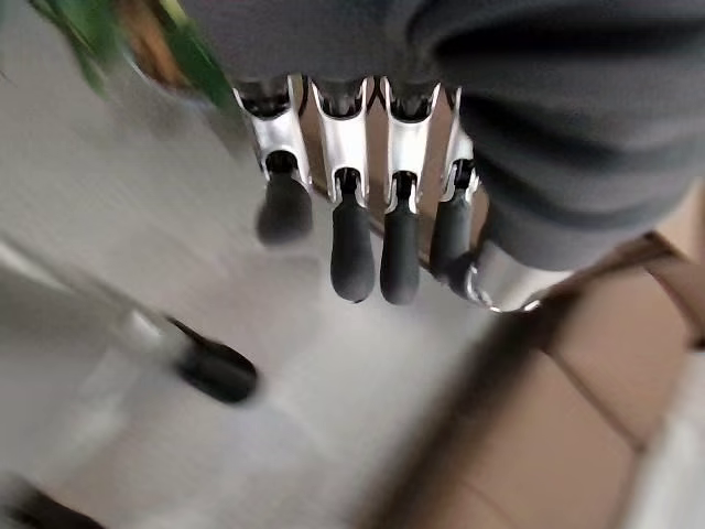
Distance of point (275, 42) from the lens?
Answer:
6.1cm
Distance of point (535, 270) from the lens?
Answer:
8.6cm
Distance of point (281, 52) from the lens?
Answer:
6.3cm
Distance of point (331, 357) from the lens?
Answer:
62.7cm
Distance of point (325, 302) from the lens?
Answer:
64.6cm
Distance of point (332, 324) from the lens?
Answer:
64.1cm
